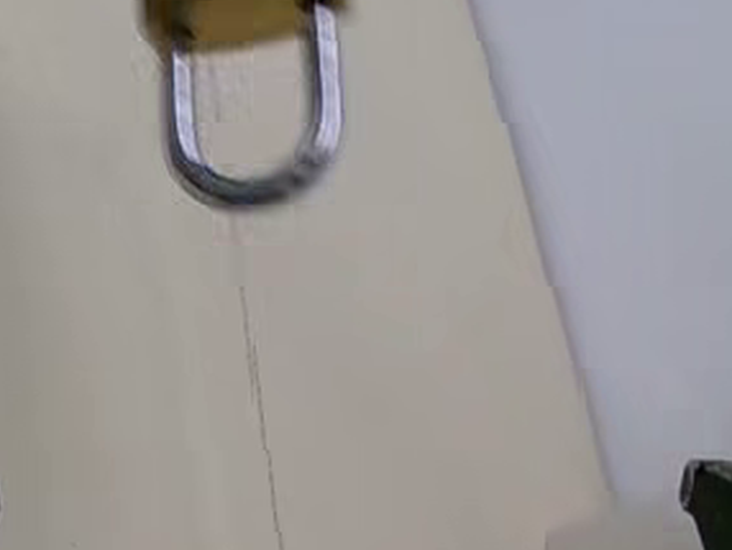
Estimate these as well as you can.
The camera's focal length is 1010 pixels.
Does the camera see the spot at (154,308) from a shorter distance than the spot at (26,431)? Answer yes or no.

No.

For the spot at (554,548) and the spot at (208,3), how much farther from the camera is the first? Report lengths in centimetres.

About 41.0 centimeters.

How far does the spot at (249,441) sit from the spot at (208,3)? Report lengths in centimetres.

About 22.9 centimeters.

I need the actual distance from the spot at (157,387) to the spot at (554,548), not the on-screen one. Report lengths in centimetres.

About 30.5 centimeters.

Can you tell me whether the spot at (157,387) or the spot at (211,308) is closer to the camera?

The spot at (157,387).

